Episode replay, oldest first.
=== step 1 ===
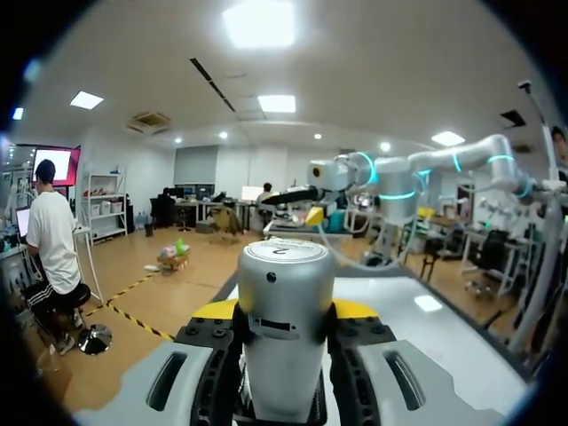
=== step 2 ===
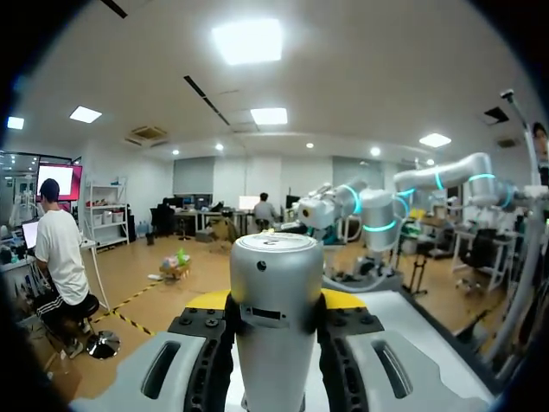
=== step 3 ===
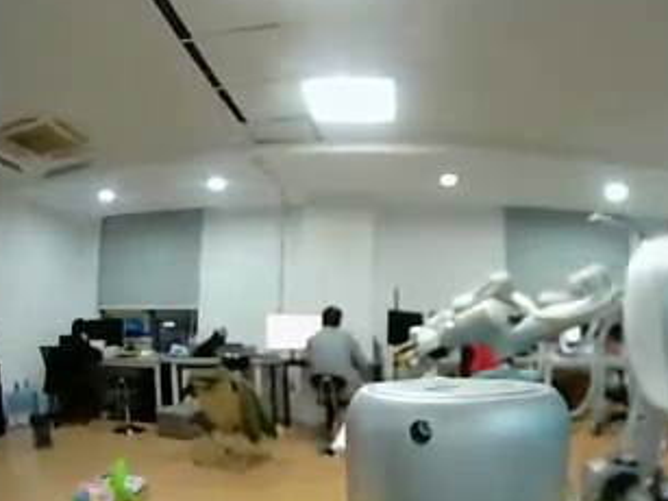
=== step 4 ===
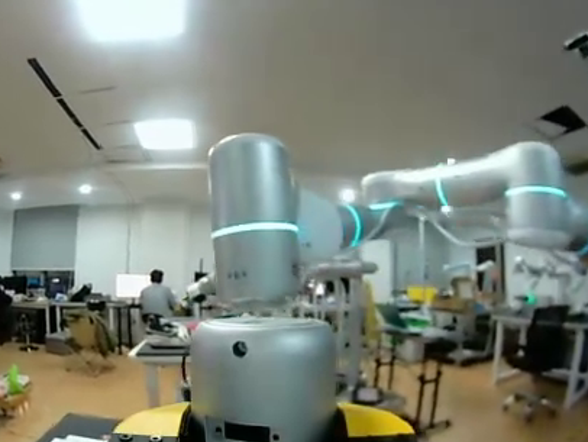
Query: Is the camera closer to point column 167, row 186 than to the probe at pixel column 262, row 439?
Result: no
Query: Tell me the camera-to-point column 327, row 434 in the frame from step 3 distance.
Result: 4.21 m
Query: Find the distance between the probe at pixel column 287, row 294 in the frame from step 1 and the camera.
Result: 0.07 m
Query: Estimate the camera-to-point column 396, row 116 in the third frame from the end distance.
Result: 2.37 m
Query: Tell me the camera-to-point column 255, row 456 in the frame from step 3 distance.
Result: 3.55 m
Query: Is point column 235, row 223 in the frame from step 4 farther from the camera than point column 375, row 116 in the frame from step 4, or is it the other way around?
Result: point column 375, row 116 in the frame from step 4
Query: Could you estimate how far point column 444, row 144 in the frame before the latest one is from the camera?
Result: 3.78 m
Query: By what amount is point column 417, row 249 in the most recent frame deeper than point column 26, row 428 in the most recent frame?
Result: 3.67 m
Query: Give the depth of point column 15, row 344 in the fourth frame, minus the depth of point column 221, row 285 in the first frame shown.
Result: 1.09 m
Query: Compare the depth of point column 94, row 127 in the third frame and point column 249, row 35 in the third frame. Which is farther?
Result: point column 94, row 127 in the third frame
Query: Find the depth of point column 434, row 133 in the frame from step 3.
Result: 3.62 m
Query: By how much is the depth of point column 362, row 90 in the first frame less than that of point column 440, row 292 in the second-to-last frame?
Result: 2.56 m
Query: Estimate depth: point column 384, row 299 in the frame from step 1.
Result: 0.43 m
